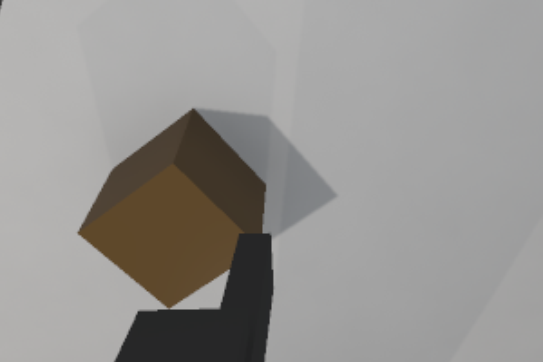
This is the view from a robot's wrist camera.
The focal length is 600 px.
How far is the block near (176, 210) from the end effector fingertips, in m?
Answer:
0.156
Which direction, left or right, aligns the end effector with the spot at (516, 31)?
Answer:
right
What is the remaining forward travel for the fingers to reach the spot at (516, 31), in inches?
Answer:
6.8
